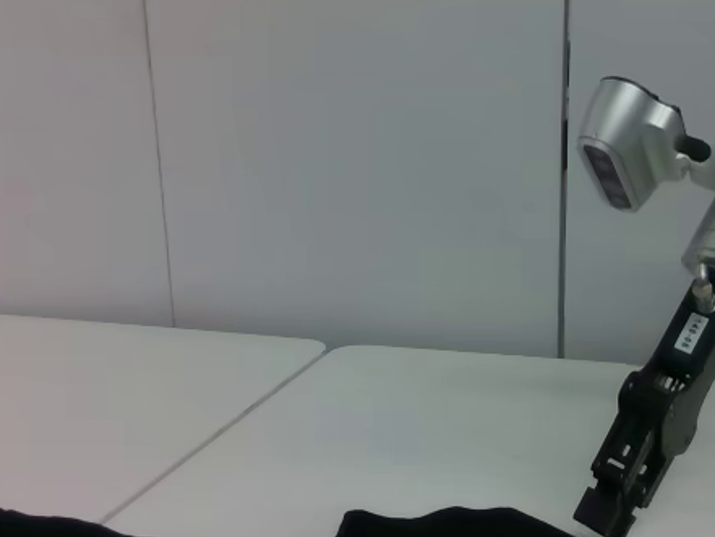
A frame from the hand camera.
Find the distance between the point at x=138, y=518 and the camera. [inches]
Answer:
23.1 in.
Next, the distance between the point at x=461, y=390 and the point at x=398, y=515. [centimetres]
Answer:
21.5 cm.
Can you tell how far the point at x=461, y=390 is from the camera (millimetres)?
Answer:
775 mm.
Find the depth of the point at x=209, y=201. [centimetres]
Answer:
95.2 cm.
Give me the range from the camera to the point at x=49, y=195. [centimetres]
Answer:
100.3 cm.
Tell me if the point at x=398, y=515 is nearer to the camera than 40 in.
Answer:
Yes.
